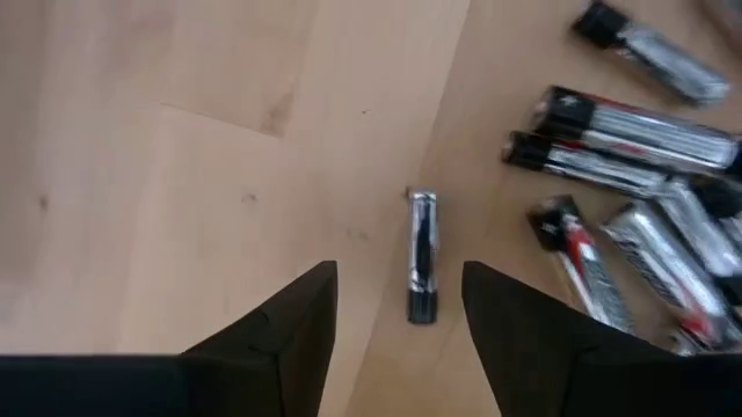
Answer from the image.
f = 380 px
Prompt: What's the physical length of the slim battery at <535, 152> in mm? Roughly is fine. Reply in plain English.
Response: Roughly 44 mm at its longest.

